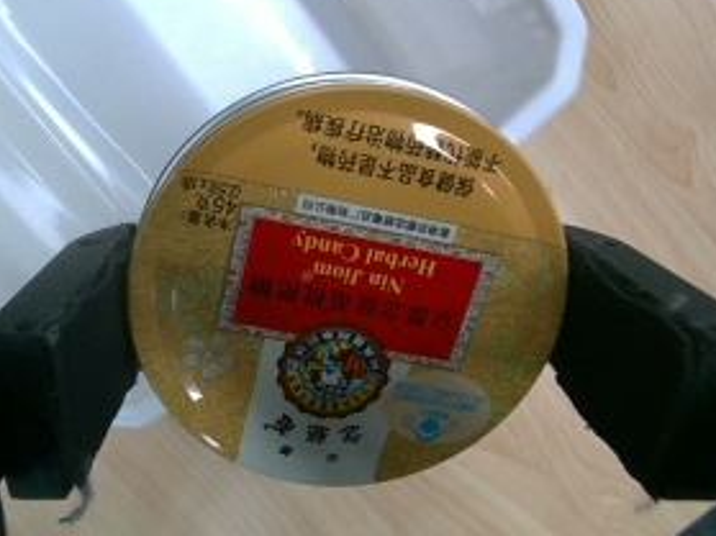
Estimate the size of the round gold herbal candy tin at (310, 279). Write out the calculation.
Real size ≈ 5.9 cm
Endpoints: (132, 279), (565, 279)
Apparent size = 565 − 132 = 433 px
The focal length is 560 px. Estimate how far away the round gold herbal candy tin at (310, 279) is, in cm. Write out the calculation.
Depth = focal length × real size ÷ apparent size = 560 × 5.9 ÷ 433 = 7.6 cm
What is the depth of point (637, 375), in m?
0.069
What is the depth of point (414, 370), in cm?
7.9
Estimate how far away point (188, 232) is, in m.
0.073
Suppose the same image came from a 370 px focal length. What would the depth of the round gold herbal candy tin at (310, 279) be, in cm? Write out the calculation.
Depth = focal length × real size ÷ apparent size = 370 × 5.9 ÷ 433 = 5.0 cm
